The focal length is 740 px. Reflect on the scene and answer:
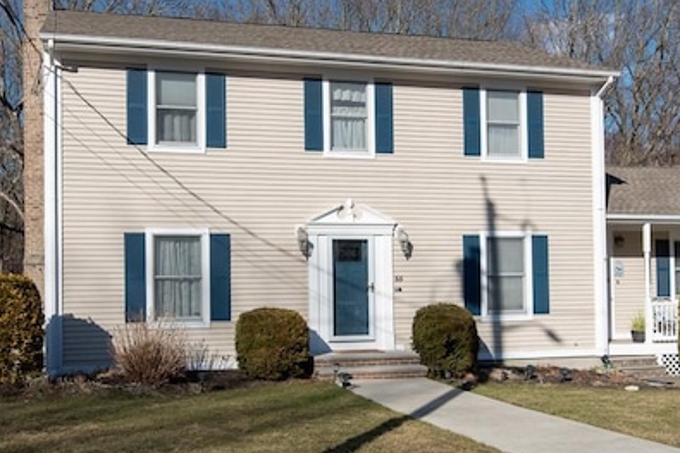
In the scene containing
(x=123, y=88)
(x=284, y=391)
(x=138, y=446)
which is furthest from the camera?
(x=123, y=88)

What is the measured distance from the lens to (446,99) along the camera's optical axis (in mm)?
13533

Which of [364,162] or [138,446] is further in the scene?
[364,162]

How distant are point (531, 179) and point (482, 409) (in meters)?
6.10

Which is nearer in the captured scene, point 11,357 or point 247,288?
point 11,357

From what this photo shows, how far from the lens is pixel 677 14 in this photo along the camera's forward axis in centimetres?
2941

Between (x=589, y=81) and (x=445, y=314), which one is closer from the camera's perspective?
(x=445, y=314)

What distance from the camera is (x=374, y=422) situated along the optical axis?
7792 mm

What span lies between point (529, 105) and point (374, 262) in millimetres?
4205

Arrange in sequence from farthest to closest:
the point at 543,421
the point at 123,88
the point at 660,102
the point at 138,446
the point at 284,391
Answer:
the point at 660,102
the point at 123,88
the point at 284,391
the point at 543,421
the point at 138,446

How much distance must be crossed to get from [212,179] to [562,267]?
6.63 meters

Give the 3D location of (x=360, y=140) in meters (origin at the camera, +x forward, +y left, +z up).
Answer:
(13.09, -0.36, 1.51)

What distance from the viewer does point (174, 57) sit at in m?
12.1

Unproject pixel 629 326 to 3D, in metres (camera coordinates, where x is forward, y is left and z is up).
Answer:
(14.83, -5.82, -2.02)

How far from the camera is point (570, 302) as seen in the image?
13.8 meters

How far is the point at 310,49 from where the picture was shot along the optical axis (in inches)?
503

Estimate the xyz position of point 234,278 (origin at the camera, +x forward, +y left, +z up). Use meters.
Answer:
(12.21, 1.75, -0.86)

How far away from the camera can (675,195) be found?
599 inches

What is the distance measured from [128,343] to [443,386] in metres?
4.80

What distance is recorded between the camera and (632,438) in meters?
7.10

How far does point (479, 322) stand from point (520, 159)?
3135 millimetres

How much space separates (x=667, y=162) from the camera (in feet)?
92.6

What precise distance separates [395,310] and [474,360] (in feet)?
5.58
